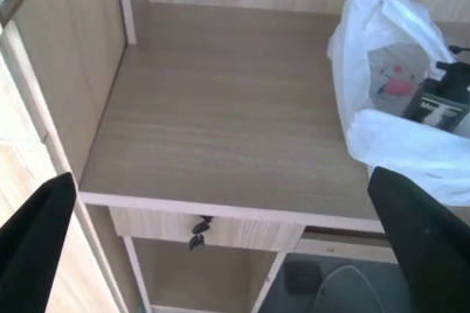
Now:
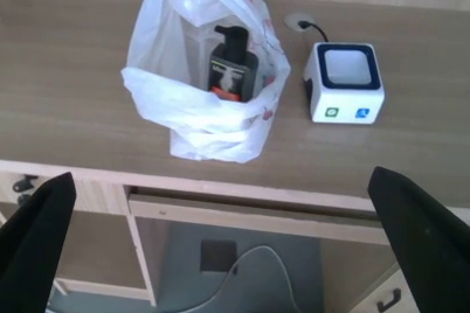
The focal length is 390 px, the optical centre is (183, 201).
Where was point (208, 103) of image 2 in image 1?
[461, 148]
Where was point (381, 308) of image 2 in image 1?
out of view
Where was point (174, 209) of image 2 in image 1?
[346, 247]
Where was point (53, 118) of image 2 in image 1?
[229, 154]
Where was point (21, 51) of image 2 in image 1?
[170, 79]
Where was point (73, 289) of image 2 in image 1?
out of view
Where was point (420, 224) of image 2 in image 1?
on the gripper
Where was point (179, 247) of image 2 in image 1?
hidden
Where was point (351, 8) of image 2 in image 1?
out of view
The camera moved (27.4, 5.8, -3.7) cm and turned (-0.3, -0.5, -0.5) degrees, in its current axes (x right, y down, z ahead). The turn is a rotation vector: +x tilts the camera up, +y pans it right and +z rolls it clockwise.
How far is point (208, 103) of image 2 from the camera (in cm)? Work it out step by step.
In image 1: (461, 148)
Lens distortion: small
Without the rotation = (461, 148) rotated by (0.3, 0.5, 0.5) degrees = (467, 148)
Parallax in x = 467 - 208 = 259 px
Pixels from centre = 467 - 183 = 284 px
Depth = (focal length * move right - pixels from centre * move ahead) / parallax = (390 * 27.4 - 284 * (-3.7)) / 259 = (10686 - (-1050.8)) / 259 = 11736.8 / 259 = 45.3 cm
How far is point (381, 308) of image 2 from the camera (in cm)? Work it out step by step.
In image 1: out of view, so can't triangulate
Depth by eye ≈ 85.9 cm
